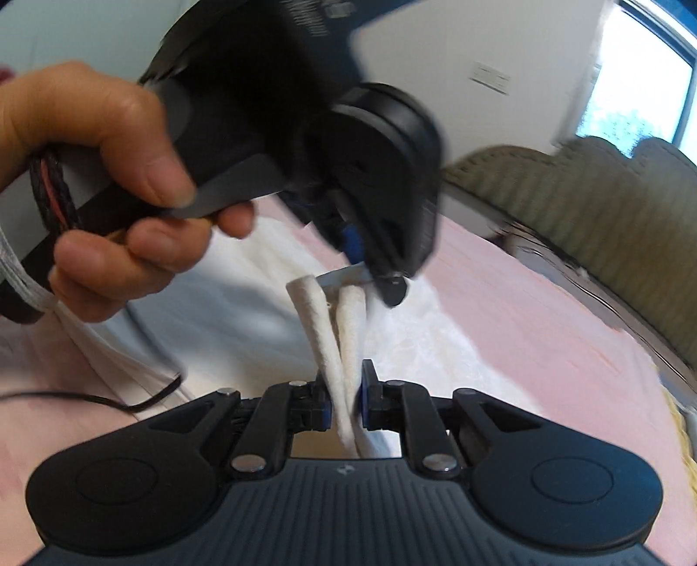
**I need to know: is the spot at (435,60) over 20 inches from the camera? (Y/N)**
Y.

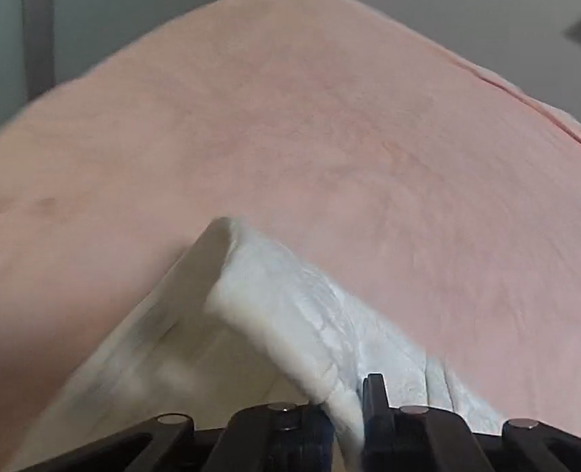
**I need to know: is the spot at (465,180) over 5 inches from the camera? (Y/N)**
Y.

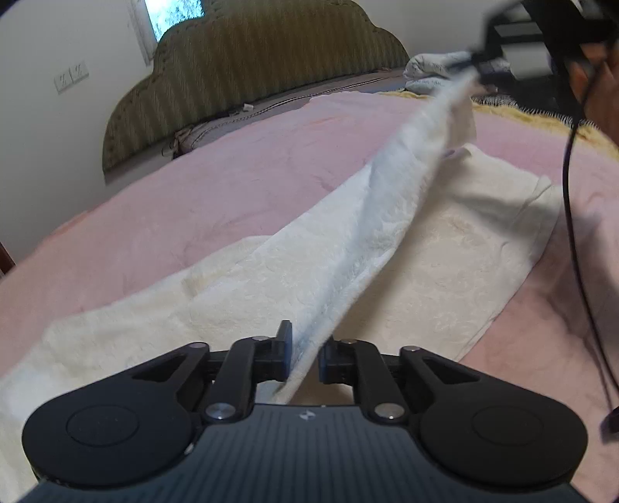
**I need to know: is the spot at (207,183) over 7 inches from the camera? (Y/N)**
Y.

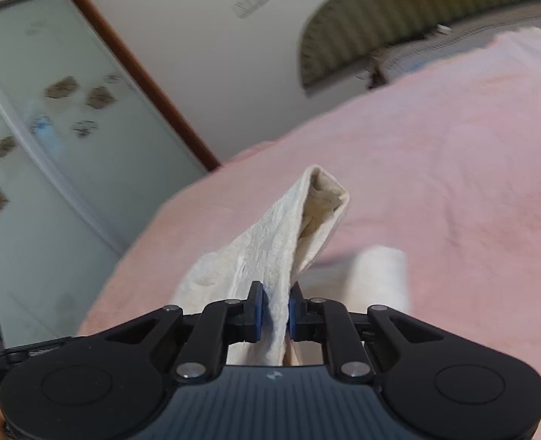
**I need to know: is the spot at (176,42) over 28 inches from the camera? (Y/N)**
Y.

